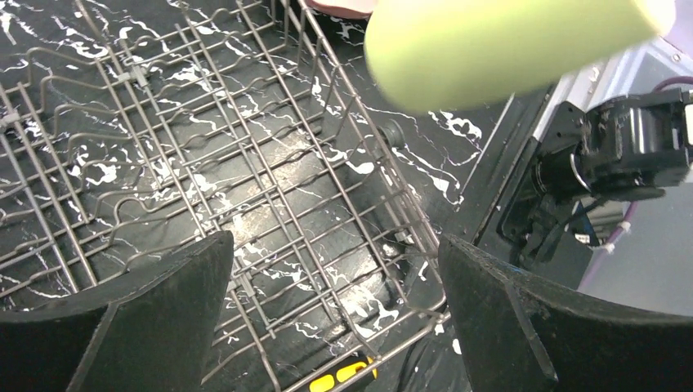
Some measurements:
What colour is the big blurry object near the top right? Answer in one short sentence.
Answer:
It is light green.
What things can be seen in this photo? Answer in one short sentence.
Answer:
There is a wire dish rack, a blurry smooth object at the top, part of a tool at the bottom, some robot hardware and a marbled surface.
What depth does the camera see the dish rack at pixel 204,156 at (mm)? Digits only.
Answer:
346
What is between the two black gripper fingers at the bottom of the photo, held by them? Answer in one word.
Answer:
Nothing
